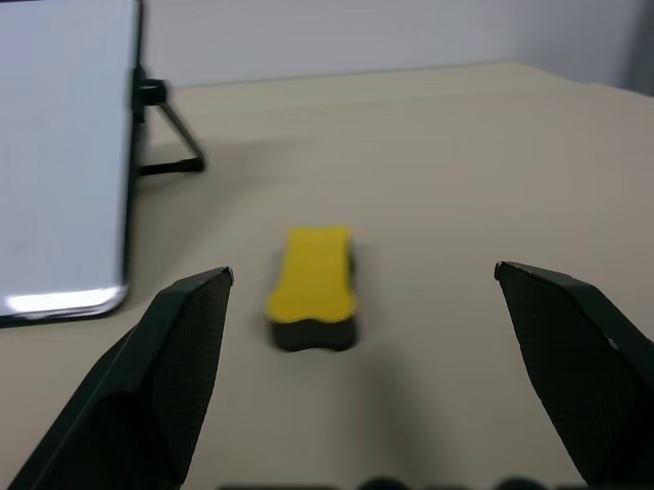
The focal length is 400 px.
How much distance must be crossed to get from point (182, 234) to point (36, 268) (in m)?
0.076

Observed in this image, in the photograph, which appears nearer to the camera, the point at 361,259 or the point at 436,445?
the point at 436,445

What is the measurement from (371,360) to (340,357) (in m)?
0.012

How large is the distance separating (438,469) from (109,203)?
18.6cm

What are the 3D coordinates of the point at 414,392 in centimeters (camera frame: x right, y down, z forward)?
(3.3, 5.2, 14.2)

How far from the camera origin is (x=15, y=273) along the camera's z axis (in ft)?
0.618

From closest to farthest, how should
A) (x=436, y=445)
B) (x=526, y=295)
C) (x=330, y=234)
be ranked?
(x=526, y=295)
(x=436, y=445)
(x=330, y=234)

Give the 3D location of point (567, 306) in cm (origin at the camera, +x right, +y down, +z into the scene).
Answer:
(4.5, 1.1, 7.4)

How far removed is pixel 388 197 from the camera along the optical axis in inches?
10.56

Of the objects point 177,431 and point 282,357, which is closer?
point 177,431

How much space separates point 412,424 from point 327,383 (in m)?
0.034

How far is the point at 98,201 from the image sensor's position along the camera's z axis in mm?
202

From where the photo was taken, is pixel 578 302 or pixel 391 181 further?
pixel 391 181

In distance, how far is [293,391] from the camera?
147 millimetres

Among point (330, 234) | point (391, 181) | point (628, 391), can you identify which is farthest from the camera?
point (391, 181)

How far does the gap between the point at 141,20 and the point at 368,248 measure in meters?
0.195

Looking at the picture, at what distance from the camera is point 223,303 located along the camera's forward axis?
98mm

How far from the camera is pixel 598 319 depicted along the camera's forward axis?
0.069 metres

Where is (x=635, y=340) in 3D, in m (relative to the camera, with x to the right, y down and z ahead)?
(0.051, 0.016, 0.065)

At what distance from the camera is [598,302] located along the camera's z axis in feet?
0.237

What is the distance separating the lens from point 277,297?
0.165 metres

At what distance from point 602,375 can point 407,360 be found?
0.093 meters

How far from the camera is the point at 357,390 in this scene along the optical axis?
0.146 meters
